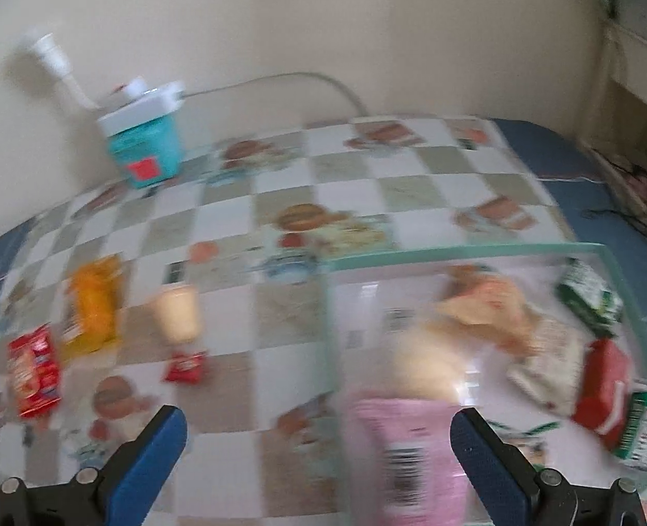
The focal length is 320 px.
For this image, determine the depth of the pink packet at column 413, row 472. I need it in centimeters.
12.4 cm
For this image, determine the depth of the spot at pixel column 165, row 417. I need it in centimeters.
8.4 cm
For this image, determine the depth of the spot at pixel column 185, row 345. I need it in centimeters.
23.4 cm
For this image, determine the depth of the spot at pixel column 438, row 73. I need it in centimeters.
39.8 cm
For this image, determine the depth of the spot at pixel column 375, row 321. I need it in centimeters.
18.5 cm
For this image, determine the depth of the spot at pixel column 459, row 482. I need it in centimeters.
12.1 cm
